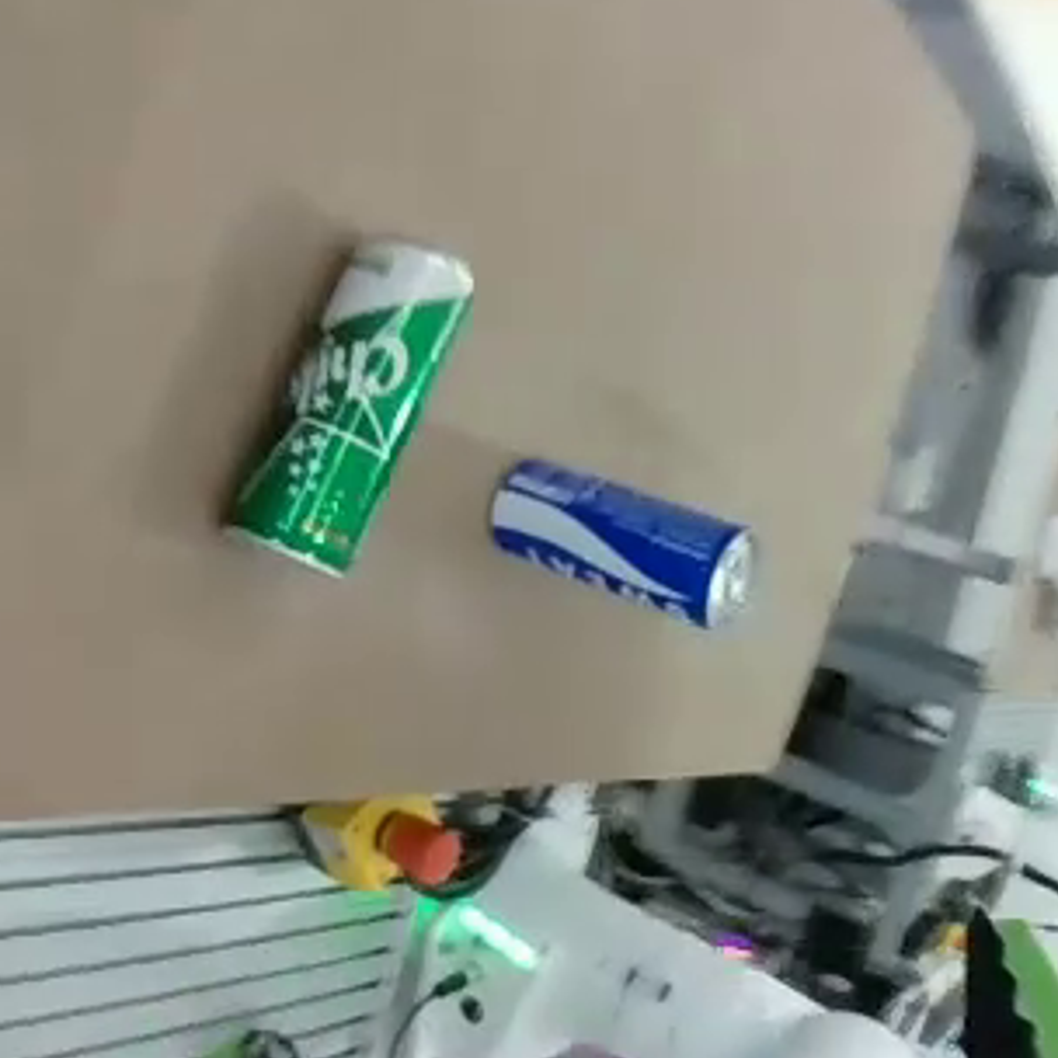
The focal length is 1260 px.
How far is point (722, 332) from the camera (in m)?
0.752
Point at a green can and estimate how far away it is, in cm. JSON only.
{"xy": [353, 408], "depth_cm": 47.1}
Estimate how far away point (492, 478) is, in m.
0.622
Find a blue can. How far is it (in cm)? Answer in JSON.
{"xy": [624, 544], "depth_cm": 59.5}
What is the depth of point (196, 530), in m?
0.479
